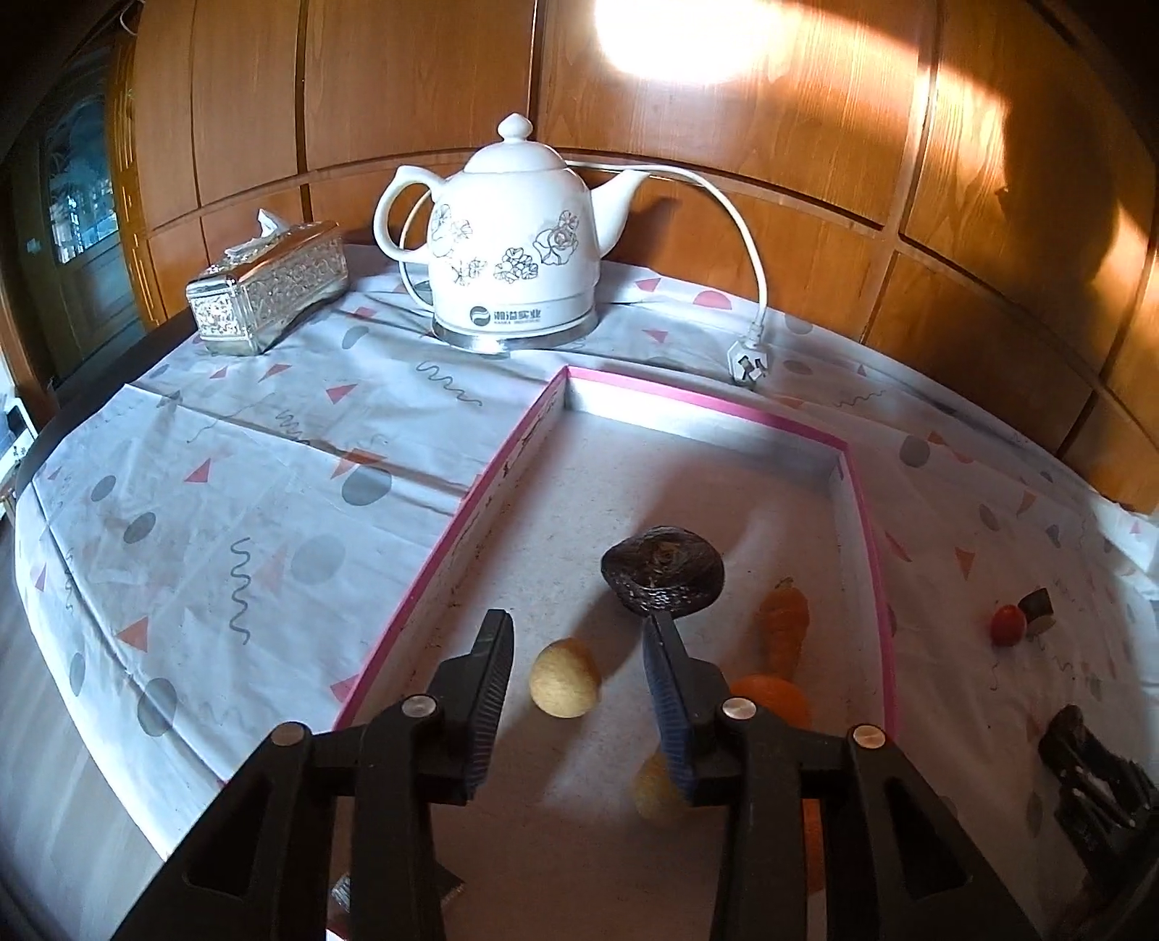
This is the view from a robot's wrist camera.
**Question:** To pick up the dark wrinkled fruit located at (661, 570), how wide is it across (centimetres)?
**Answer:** 4.5 centimetres.

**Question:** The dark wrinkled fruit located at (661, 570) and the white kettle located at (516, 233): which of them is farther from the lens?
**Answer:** The white kettle.

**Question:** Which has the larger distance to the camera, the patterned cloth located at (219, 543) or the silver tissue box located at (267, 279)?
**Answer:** The silver tissue box.

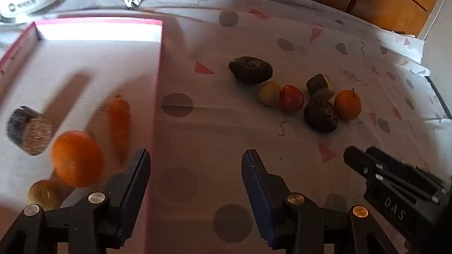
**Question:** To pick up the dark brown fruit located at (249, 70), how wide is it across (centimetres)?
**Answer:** 4.8 centimetres.

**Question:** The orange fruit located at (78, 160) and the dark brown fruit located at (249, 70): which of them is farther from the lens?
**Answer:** The dark brown fruit.

